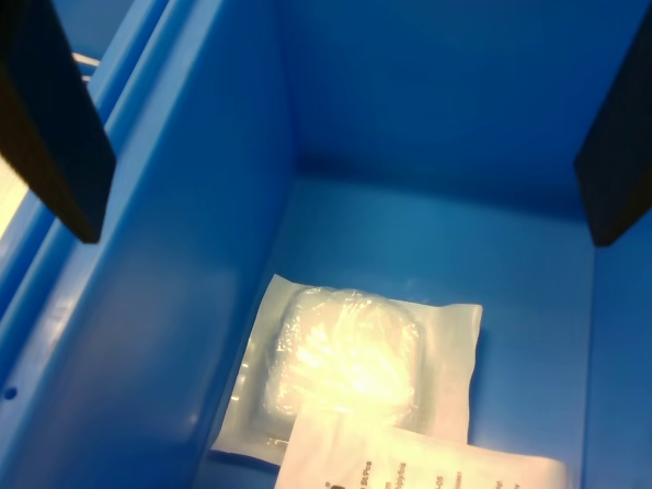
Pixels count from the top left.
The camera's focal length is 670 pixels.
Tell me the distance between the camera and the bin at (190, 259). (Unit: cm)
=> Roughly 20.8 centimetres.
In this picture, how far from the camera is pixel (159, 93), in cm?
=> Roughly 18.2 centimetres.
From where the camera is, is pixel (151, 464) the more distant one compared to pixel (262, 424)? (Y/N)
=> N.
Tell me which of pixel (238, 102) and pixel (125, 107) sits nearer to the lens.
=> Pixel (125, 107).
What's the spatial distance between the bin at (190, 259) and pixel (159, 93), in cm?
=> Roughly 5.2 centimetres.
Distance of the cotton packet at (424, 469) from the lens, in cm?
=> Roughly 23.0 centimetres.
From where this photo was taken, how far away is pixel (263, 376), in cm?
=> Roughly 25.9 centimetres.
